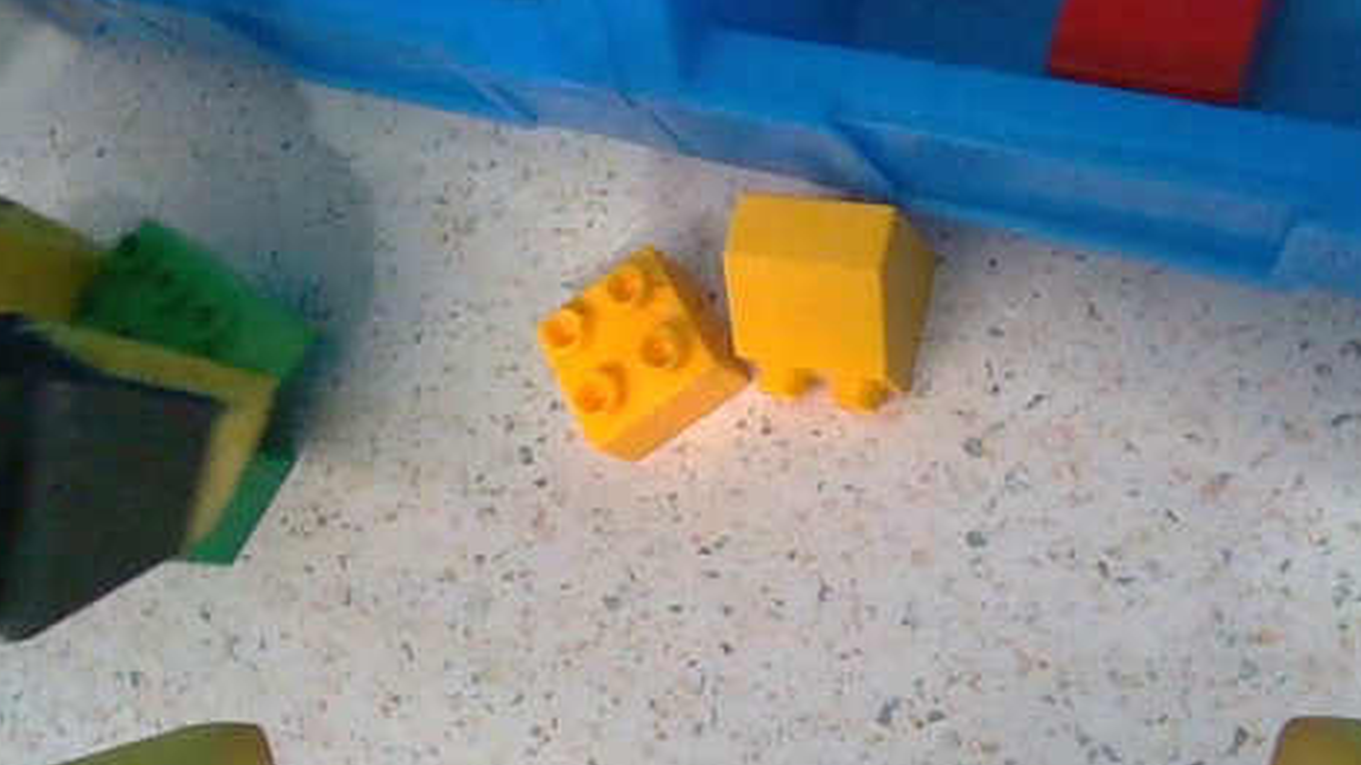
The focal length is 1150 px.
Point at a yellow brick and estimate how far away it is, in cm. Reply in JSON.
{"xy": [641, 357], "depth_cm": 22.6}
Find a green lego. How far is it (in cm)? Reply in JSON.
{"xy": [167, 293], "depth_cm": 26.8}
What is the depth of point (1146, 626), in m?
0.200
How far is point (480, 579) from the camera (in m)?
0.255
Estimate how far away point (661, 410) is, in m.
0.229
